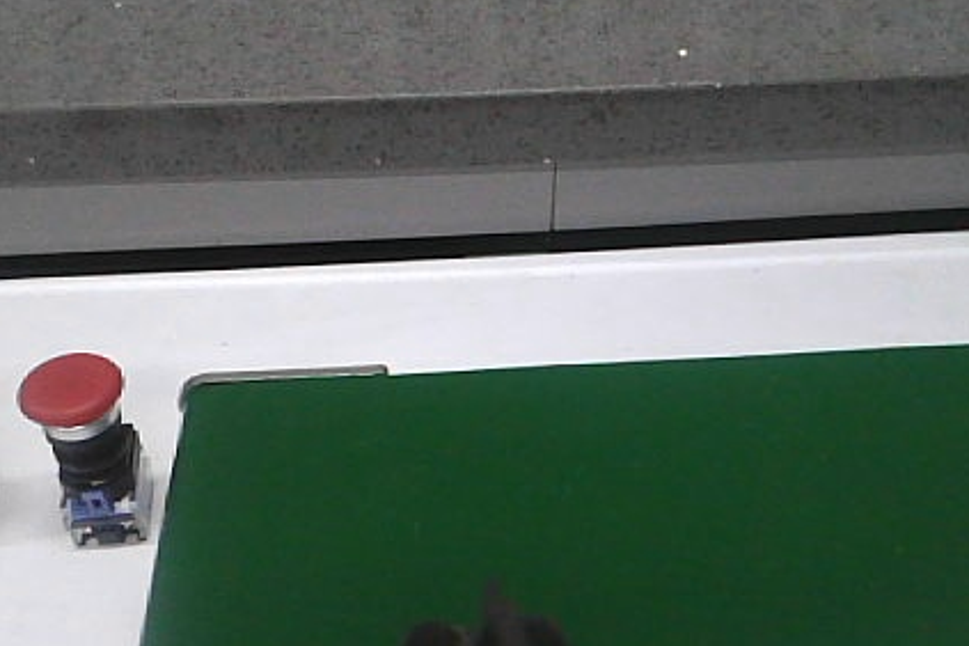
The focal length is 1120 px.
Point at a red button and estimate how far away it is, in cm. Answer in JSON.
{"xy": [74, 388], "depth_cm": 42.3}
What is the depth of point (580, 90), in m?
0.535
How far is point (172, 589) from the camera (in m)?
0.362
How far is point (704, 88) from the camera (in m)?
0.537
